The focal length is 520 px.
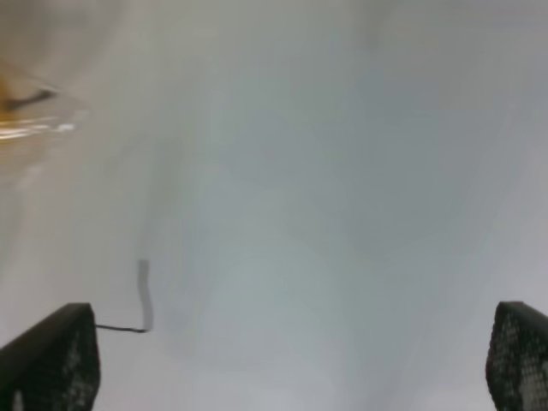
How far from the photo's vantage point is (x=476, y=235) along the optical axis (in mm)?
235

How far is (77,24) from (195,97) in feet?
0.201

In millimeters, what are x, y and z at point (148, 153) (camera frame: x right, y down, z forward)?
(-61, -25, 251)

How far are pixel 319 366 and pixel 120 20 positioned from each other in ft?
0.636

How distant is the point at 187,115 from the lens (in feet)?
0.790

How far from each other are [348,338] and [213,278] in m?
0.075

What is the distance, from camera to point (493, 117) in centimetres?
21.6

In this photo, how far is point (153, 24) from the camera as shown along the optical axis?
23.0cm

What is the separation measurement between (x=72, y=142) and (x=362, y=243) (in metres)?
0.149

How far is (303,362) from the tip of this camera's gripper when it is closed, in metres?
0.163

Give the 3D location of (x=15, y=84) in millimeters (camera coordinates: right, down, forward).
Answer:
(-124, -58, 251)

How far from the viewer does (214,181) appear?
24.9 centimetres

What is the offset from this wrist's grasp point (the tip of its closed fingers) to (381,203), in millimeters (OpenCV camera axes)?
(46, -31, 117)

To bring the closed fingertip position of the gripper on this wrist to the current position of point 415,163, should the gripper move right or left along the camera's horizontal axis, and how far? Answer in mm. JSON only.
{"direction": "right", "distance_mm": 59}

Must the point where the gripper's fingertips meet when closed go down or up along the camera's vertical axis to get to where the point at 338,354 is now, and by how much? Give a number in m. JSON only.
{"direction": "down", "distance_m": 0.046}

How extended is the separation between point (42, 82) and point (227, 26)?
94mm

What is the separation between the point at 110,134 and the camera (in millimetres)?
251

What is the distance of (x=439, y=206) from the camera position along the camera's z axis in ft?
0.765

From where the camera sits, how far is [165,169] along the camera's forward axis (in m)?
0.252

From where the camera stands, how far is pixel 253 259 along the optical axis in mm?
260

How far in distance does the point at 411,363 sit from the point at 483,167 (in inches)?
4.13

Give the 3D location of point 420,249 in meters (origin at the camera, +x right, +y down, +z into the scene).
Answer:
(0.067, 0.020, 0.242)
